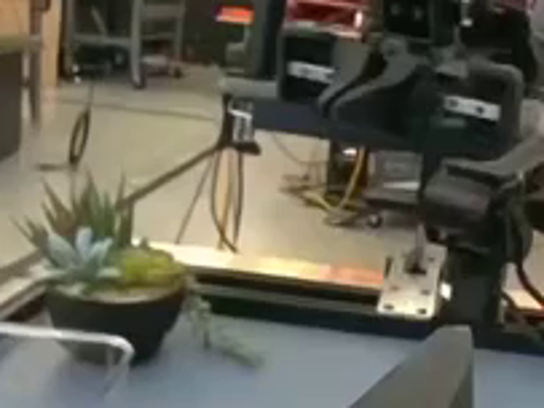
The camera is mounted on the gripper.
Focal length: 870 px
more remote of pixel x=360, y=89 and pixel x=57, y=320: pixel x=57, y=320
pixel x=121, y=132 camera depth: 5190 mm
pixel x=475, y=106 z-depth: 596 mm
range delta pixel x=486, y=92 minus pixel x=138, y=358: -106 mm
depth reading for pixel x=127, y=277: 672 mm
